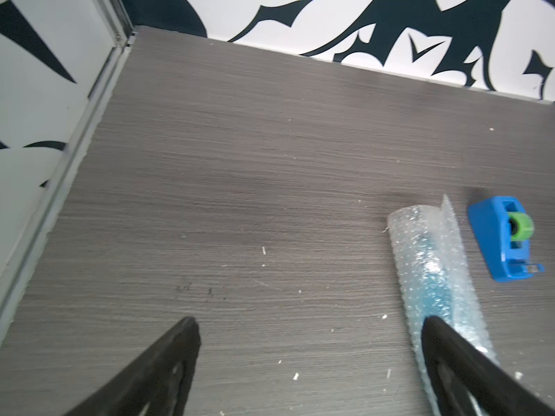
Question: Give me the side offset to the bubble wrap located at [428, 249], measured from the fingertips. Give it in centimeters.
Answer: right 14.5

Question: Does the lime-green tape roll located at [523, 223] lie on the left-hand or right-hand side of the gripper?
Answer: right

Question: Let me know the depth of the lime-green tape roll located at [523, 223]. Give it in centimeters. Number only.
Answer: 33.7

Question: What is the depth gap between the gripper fingertips and the bubble wrap located at [428, 249], along the approach direction only? Give it in centimeters. Number only.
Answer: 15.9

